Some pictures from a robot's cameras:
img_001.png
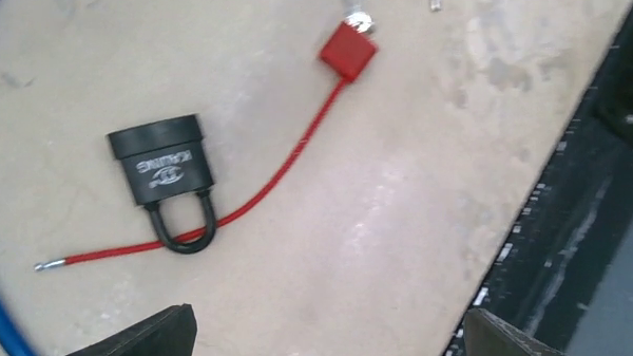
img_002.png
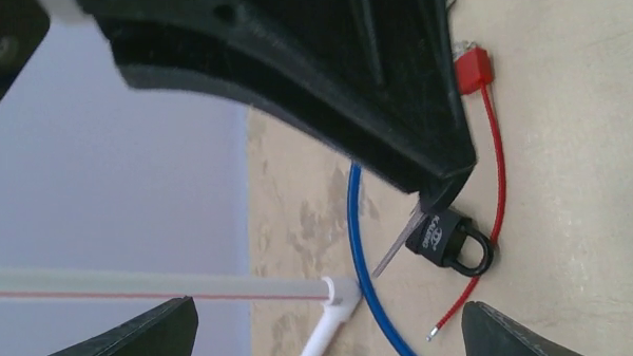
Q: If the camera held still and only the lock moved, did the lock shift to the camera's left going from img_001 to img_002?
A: no
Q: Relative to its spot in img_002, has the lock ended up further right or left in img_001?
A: left
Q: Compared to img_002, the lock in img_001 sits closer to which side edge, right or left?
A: left
